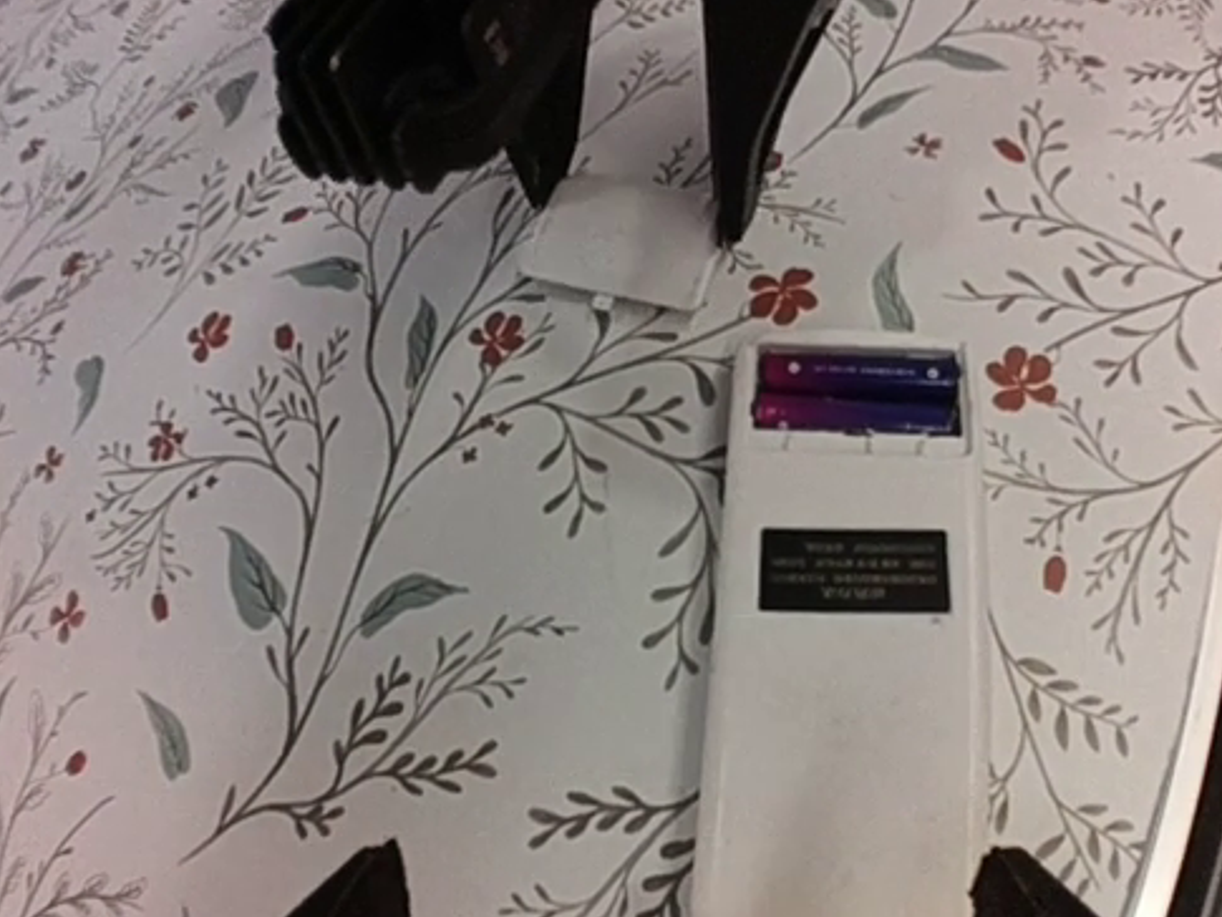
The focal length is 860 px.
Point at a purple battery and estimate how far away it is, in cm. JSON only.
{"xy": [777, 411], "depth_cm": 18.3}
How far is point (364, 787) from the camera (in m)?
0.17
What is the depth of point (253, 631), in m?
0.19
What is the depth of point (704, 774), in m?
0.15
